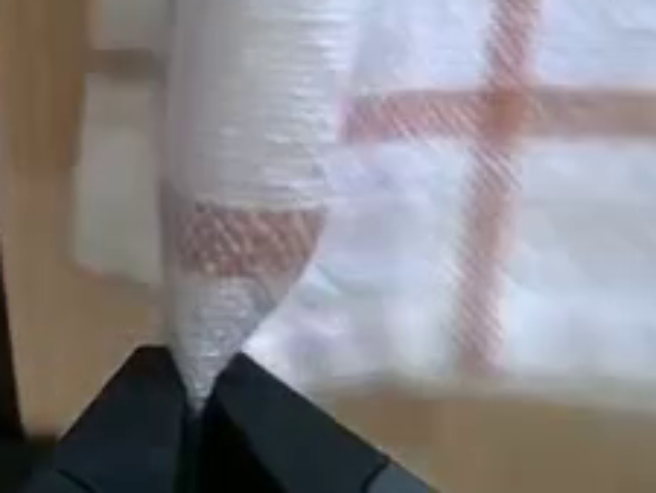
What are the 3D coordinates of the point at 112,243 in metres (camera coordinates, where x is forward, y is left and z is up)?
(0.199, 0.046, 0.001)

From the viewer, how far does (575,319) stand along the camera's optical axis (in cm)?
18.3

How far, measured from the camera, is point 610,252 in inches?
7.07

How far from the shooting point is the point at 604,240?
17.9 cm

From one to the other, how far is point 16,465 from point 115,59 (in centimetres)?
10.3

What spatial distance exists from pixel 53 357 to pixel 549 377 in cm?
10.6

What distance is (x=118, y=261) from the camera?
0.656ft

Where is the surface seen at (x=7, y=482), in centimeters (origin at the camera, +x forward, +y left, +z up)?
(22.3, 7.8, -5.9)

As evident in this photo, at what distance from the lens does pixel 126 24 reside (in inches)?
7.38

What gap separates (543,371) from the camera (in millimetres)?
186

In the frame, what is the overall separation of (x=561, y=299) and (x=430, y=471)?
1.77 inches

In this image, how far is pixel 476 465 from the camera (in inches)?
7.79

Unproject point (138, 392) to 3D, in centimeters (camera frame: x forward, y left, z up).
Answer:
(8.7, 1.8, -1.4)

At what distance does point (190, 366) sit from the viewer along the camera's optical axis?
9.7 cm

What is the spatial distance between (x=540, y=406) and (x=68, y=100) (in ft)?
0.37

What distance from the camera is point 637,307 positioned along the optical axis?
18.1cm
